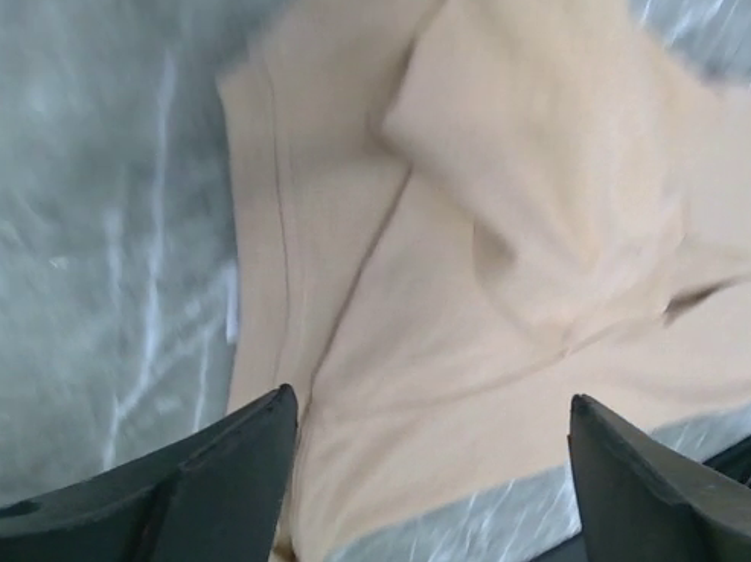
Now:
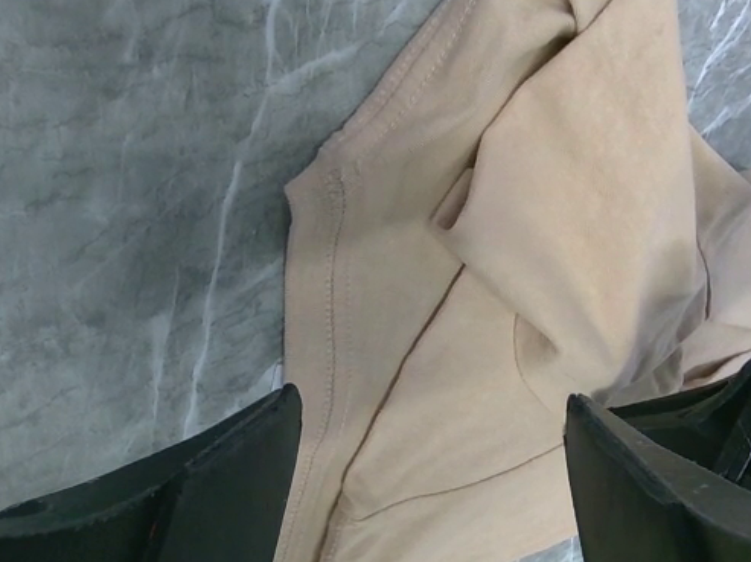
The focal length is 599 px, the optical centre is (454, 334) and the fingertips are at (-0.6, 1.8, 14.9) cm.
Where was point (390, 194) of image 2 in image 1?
[324, 90]
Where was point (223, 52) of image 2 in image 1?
out of view
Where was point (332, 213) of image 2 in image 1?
[269, 111]
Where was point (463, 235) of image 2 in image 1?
[408, 137]
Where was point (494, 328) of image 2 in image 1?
[451, 235]
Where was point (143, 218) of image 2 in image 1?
[84, 111]
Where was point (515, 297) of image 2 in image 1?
[470, 205]
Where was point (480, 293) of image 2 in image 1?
[432, 198]
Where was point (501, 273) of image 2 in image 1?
[453, 179]
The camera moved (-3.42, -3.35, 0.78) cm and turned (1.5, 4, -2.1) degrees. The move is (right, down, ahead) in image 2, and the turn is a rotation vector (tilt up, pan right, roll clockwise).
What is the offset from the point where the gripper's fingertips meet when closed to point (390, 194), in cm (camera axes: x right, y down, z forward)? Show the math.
In image 1: (324, 90)
Lens distortion: small
Without the rotation = (324, 90) rotated by (-1.5, -4, 2.1) degrees = (290, 99)
Parallax in x = 290 - 390 = -100 px
Pixels from centre = 290 - 454 = -164 px
Depth = (focal length × move right - pixels from centre × move ahead) / parallax = (599 × (-3.42) - (-164) × 0.78) / (-100) = (-2048.58 - (-127.92)) / (-100) = -1920.66 / (-100) = 19.2 cm
Right of the camera = (x - centre x) × depth / focal length = (390 - 454) × 19.2 / 599 = -2.1 cm
Down from the camera = (y - centre y) × depth / focal length = (194 - 334) × 19.2 / 599 = -4.5 cm
From the fingertips = (right, down, depth) - fingertips = (-2.1, -4.5, 19.2) - (-0.6, 1.8, 14.9) = (-1.5, -6.3, 4.3) cm
Between the fingers? no
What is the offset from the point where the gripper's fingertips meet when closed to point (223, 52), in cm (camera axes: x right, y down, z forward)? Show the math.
In image 1: out of view, so can't triangulate
Estimated depth ≈ 15.2 cm
Right of the camera ≈ -6.0 cm
Down from the camera ≈ -7.3 cm
From the fingertips = (right, down, depth) - fingertips = (-6.0, -7.3, 15.2) - (-0.6, 1.8, 14.9) = (-5.4, -9.1, 0.3) cm
Between the fingers? no
